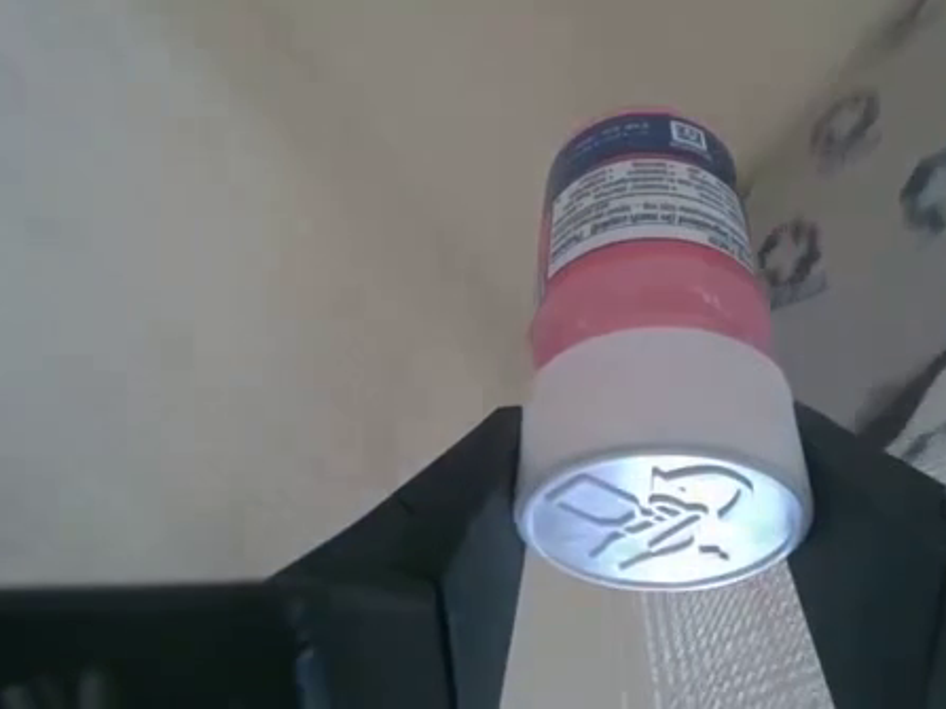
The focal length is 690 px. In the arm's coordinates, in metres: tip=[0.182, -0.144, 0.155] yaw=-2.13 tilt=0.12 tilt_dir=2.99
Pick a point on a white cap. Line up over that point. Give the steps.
White cap: at (663, 494)
Where the gripper would land: (631, 444)
Offset right in the image ≈ 0.000 m
Offset up in the image ≈ 0.011 m, ignoring height (the point only appears below the landing spot because of the viewpoint)
Image right, in the arm's axes = (cos(yaw), sin(yaw)) = (cos(-2.13), sin(-2.13)) = (-0.531, -0.848)
Image up, in the arm's axes = (-sin(yaw), cos(yaw)) = (0.848, -0.531)
Move = offset right × image right + offset up × image up = 0.000 × (-0.531, -0.848) + 0.011 × (0.848, -0.531) = (0.009, -0.006) m
Goal = tip + move = (0.182, -0.144) + (0.009, -0.006) = (0.191, -0.150) m
Length of the move = √(0.009² + (-0.006)²) = 0.011 m
Lined up to begin with (within 0.02 m)? 0.011 < 0.02, so yes
